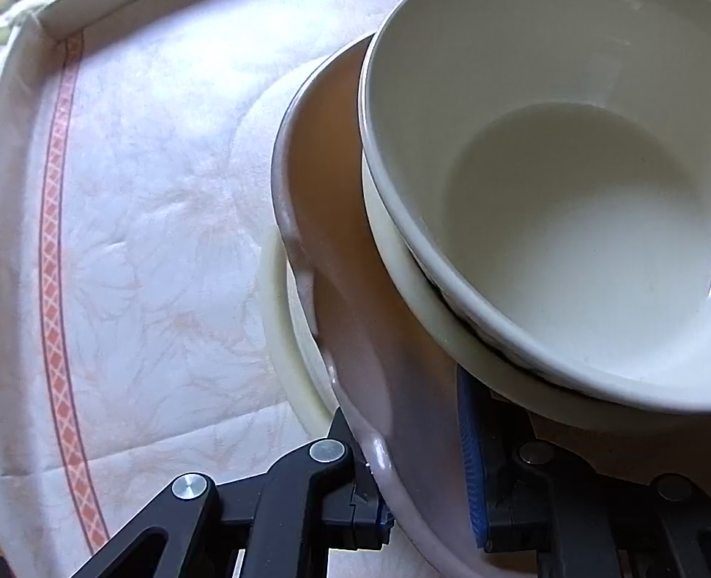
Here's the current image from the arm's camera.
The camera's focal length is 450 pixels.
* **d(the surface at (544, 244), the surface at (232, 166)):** 0.151 m.
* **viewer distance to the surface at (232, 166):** 0.202 m.
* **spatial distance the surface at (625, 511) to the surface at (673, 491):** 0.010 m.
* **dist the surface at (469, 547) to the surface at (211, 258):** 0.154 m.
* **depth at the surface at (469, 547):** 0.075 m.
